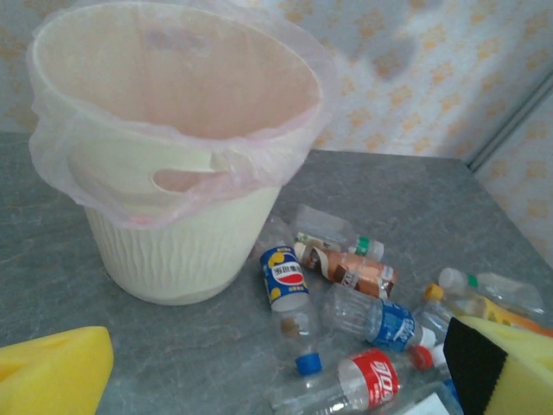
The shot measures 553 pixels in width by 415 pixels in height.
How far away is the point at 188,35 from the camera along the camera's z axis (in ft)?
1.373

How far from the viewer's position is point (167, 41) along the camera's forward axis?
41.8 centimetres

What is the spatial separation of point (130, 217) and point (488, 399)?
0.864 ft

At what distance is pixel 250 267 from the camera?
1.763 feet

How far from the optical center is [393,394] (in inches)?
16.36

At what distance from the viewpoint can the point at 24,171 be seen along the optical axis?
54.9 centimetres

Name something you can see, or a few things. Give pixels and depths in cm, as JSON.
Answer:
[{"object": "brown label", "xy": [350, 270], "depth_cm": 52.1}, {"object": "large round cream-coloured plastic bin", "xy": [181, 251], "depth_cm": 35.0}]

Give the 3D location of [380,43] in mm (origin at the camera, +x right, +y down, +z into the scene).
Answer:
(202, -307, 630)

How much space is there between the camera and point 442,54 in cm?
67.7

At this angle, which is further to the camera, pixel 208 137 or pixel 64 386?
pixel 208 137

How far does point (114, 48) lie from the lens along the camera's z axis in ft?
1.255

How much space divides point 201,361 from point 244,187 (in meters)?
0.269

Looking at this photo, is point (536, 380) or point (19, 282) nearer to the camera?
point (536, 380)

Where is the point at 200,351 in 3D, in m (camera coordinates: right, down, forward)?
(-0.092, 0.184, 0.435)

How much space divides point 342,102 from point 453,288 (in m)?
0.416

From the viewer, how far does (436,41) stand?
0.651 metres

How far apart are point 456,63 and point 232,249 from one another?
0.634 metres
